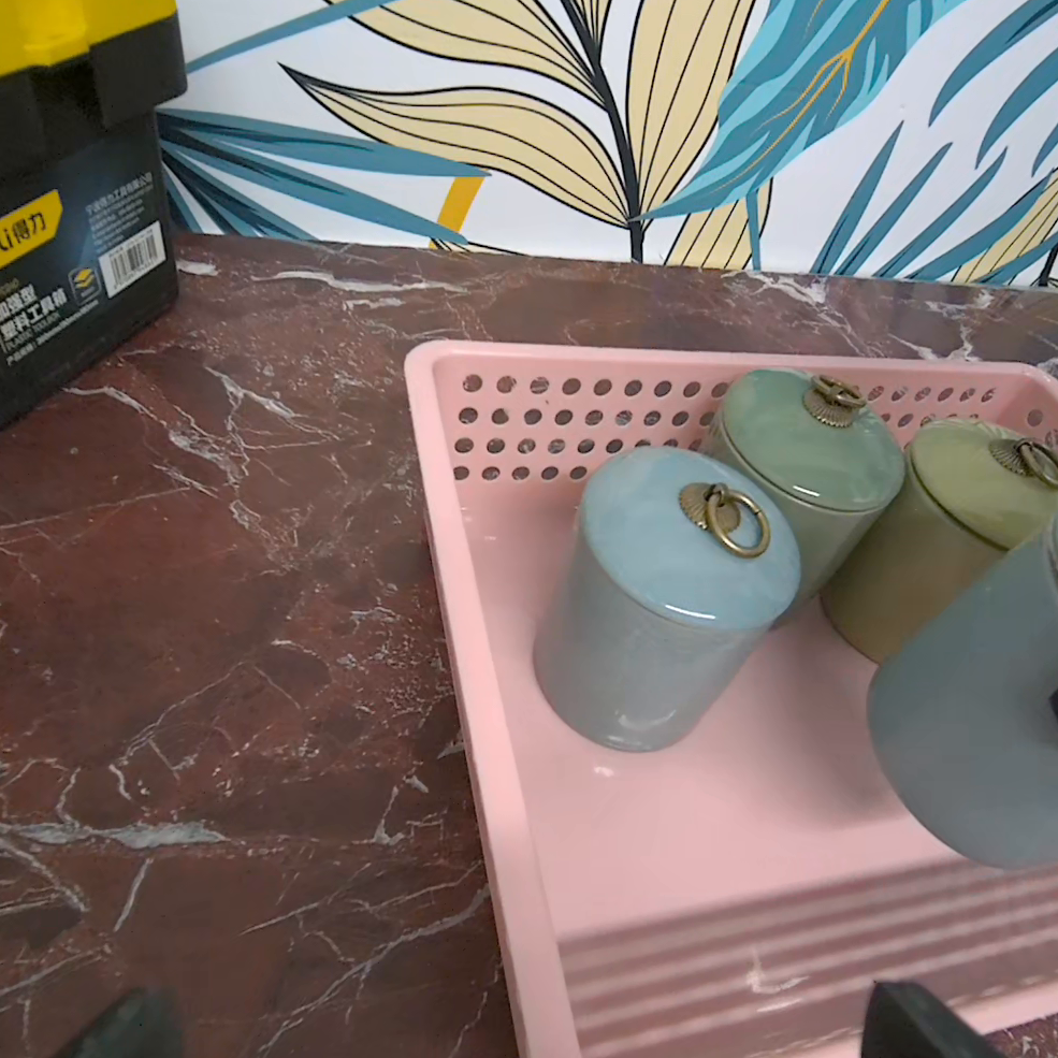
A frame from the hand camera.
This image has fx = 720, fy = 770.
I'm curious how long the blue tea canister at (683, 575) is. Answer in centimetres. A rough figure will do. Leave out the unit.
11
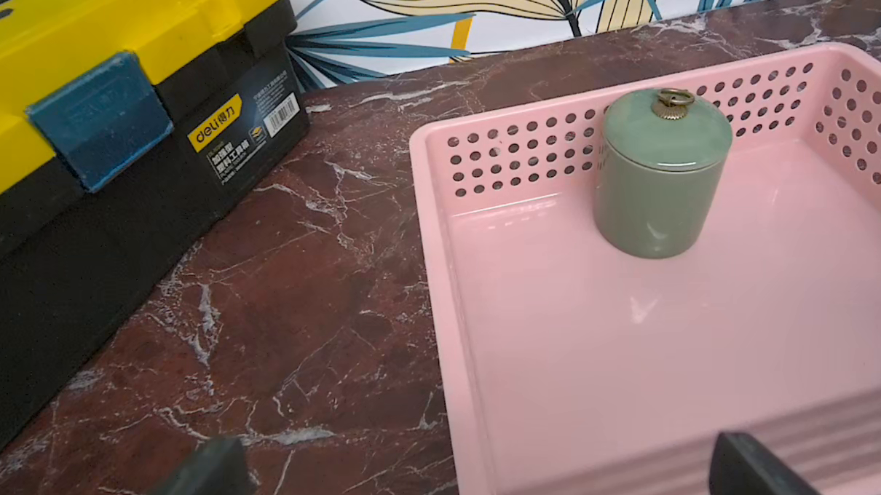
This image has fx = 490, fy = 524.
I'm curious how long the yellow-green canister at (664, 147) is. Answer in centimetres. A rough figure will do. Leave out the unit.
11
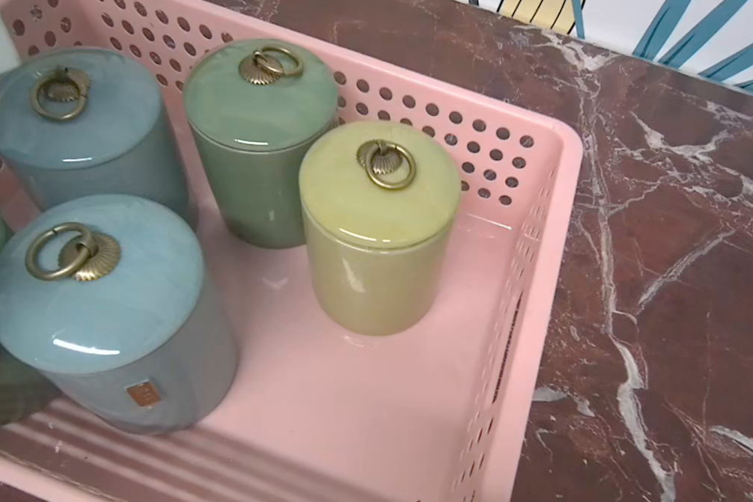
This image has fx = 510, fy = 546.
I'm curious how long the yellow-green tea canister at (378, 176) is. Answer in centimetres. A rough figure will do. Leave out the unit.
11
